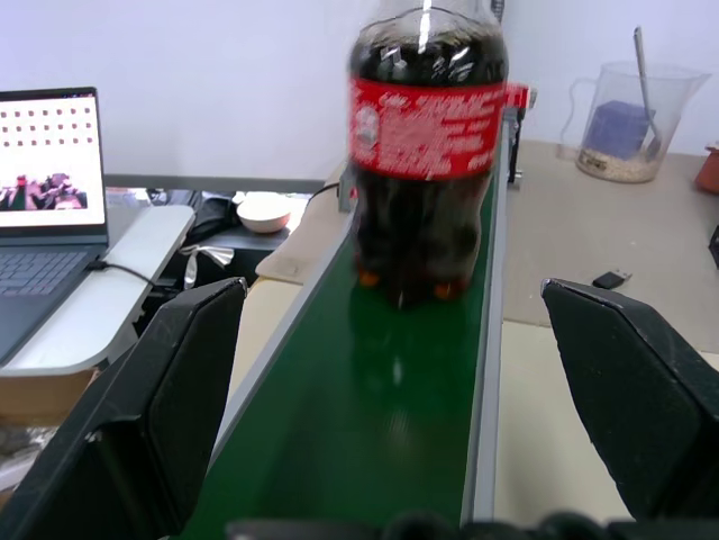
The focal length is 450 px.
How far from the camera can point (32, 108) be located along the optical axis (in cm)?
61.0

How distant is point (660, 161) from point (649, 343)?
56.8 cm

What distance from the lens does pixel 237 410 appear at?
16.2 centimetres

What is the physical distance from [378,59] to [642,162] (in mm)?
478

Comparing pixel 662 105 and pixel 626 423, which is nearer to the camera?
pixel 626 423

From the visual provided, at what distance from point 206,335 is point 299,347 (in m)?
0.119

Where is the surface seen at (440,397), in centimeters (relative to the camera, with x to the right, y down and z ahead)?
(3.1, 4.8, 16.7)

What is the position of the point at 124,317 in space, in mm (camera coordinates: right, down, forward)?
(-280, 55, 524)

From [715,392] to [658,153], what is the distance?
56.6 centimetres

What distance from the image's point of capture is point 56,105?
604mm

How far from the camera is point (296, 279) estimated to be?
383 millimetres

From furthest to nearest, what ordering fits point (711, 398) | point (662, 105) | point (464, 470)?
1. point (662, 105)
2. point (464, 470)
3. point (711, 398)

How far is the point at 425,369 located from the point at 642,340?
0.115 meters

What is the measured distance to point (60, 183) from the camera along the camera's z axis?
0.632m

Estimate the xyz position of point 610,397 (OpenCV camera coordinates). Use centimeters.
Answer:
(4.5, 2.3, 7.9)

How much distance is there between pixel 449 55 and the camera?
0.157 meters

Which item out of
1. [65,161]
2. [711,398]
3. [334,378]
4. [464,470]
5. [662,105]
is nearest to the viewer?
[711,398]

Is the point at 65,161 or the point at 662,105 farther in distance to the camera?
the point at 65,161

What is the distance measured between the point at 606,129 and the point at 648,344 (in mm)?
540

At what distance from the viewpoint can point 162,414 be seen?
6.2cm

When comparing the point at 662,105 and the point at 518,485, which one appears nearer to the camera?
the point at 518,485

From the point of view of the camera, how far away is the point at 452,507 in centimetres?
13.0

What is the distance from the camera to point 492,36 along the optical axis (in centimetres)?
16.4
